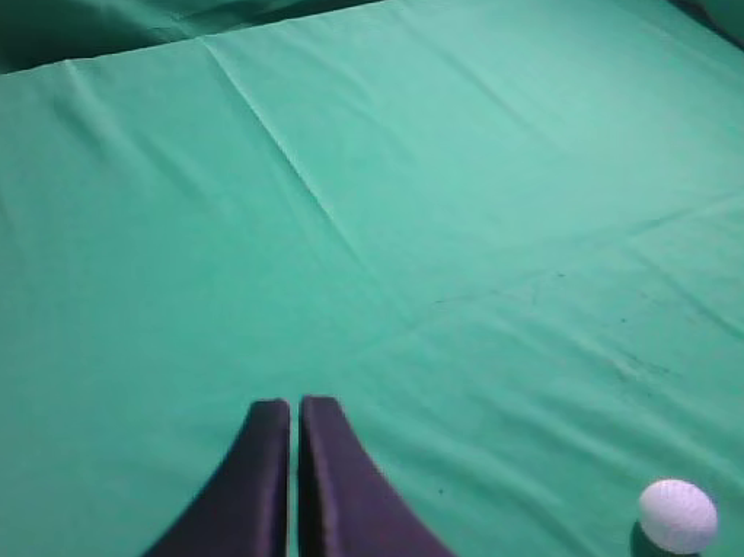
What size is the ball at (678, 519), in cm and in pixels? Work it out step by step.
Physical size ≈ 3.9 cm
Edge pixels: (678, 480), (678, 553)
Apparent size = 553 - 480 = 73 px
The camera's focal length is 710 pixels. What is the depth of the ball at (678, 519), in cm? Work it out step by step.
Distance from the camera = focal length · physical size / apparent size = 710 · 3.9 / 73 = 37.9 cm
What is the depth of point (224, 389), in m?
0.45
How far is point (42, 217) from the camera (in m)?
0.52
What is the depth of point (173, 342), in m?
0.47
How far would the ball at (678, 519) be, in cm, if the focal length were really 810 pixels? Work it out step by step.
Distance from the camera = focal length · physical size / apparent size = 810 · 3.9 / 73 = 43.3 cm
